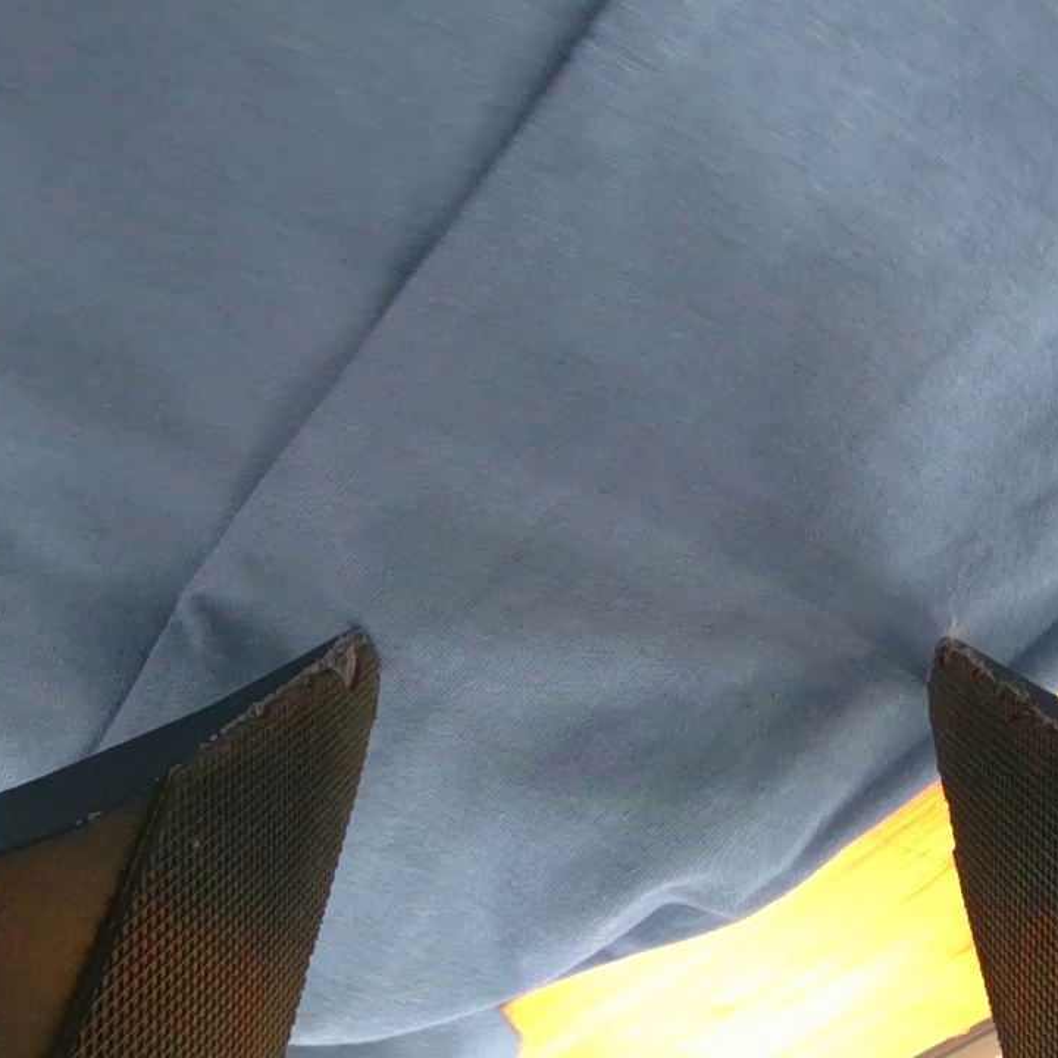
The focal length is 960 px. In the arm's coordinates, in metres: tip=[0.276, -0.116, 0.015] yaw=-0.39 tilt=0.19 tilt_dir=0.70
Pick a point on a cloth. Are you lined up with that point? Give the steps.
Cloth: pixel (663, 347)
Going straight down, the gripper lands at: (648, 649)
Gap right in the image ≈ 0.002 m
Gap up in the image ≈ 0.051 m
Image right, in the arm's axes = (cos(yaw), sin(yaw)) = (cos(-0.39), sin(-0.39)) = (0.925, -0.380)
Image up, in the arm's axes = (-sin(yaw), cos(yaw)) = (0.380, 0.925)
Move = gap right × image right + gap up × image up = 0.002 × (0.925, -0.380) + 0.051 × (0.380, 0.925) = (0.021, 0.046) m
Target = tip + move = (0.276, -0.116) + (0.021, 0.046) = (0.297, -0.070) m
Distance to move = √(0.021² + 0.046²) = 0.051 m
Lined up (within 0.02 m)? 0.051 ≥ 0.02, so no
